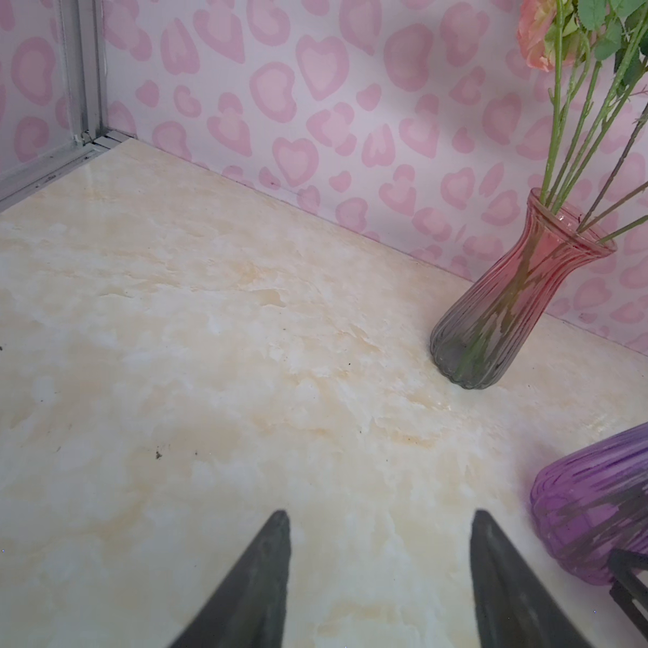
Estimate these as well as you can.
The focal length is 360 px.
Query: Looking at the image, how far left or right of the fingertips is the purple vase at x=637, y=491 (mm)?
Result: right: 215
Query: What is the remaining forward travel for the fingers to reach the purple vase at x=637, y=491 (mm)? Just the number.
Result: 142
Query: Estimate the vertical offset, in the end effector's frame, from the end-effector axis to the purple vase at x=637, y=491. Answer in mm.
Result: down: 159
